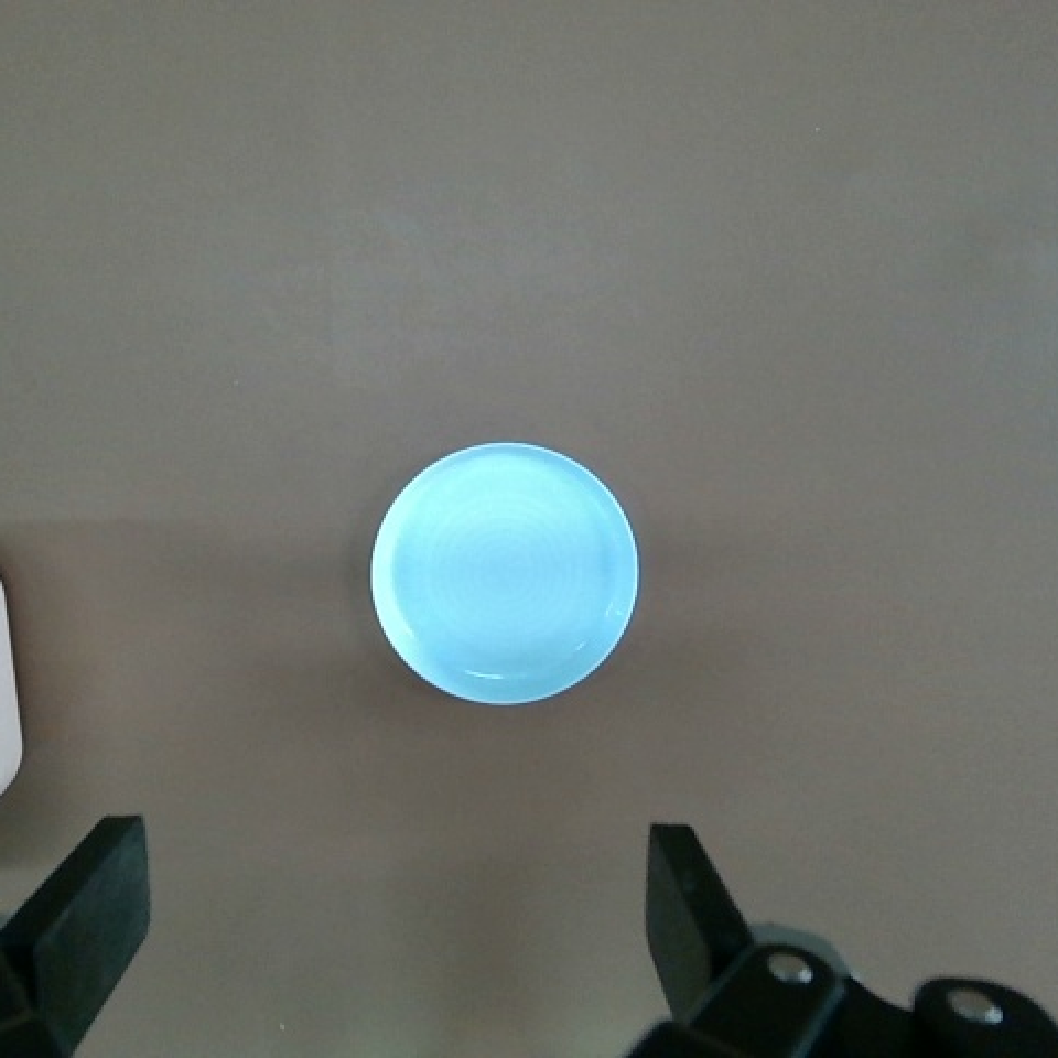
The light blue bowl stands 19mm high.
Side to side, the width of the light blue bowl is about 184mm.
